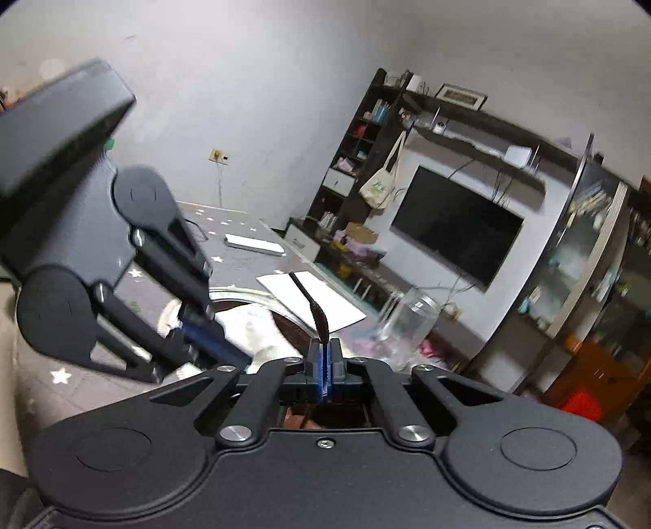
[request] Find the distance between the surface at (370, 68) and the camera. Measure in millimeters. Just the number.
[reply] 2335
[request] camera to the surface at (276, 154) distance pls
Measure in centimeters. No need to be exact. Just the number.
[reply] 231
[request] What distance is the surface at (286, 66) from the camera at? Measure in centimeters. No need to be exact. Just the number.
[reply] 190
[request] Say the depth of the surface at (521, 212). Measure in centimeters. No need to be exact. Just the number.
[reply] 197
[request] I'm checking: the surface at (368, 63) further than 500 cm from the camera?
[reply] no
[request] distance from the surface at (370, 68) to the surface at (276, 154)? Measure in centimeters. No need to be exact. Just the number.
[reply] 122
